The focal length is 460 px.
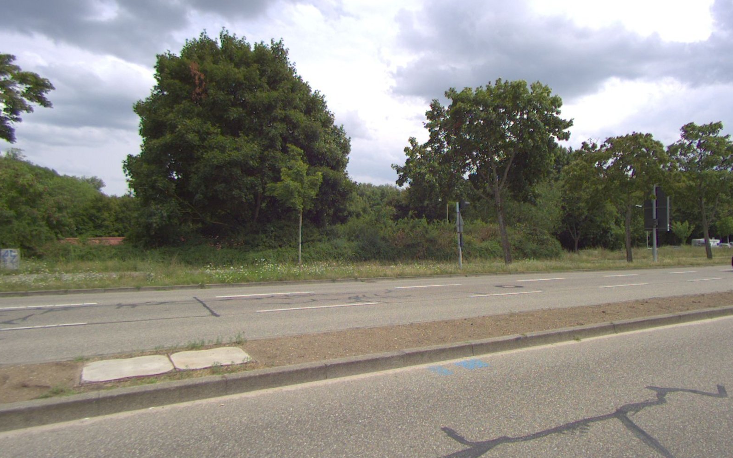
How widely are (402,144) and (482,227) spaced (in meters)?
12.8

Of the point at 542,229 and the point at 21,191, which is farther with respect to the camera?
the point at 542,229

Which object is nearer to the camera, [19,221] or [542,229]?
[19,221]

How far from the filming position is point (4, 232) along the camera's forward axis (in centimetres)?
2033

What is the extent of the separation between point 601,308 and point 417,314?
10.8 feet

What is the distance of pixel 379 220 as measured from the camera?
1287 inches

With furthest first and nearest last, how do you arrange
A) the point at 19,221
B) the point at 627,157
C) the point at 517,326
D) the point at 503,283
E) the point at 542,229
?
the point at 542,229 > the point at 627,157 > the point at 19,221 > the point at 503,283 > the point at 517,326

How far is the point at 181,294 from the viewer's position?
40.3 feet

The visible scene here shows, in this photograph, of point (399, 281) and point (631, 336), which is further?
point (399, 281)

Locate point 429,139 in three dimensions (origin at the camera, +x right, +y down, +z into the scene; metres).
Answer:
(3.74, -5.10, 27.13)

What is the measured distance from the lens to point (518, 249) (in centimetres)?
3420

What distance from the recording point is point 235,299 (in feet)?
36.1

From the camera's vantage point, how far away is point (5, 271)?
15.3 meters

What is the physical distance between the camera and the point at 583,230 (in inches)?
2637

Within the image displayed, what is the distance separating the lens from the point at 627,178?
98.6ft

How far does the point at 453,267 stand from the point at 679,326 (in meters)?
14.5

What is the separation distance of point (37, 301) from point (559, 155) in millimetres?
68099

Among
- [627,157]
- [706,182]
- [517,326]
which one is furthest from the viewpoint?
[706,182]

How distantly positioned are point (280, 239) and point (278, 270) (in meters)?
7.61

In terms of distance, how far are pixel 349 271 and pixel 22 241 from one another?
15.2 metres

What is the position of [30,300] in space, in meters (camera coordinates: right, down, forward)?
(-8.15, 1.65, 10.95)

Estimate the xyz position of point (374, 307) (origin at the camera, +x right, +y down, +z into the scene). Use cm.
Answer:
(16, 156, 942)

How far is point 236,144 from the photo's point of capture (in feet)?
72.4
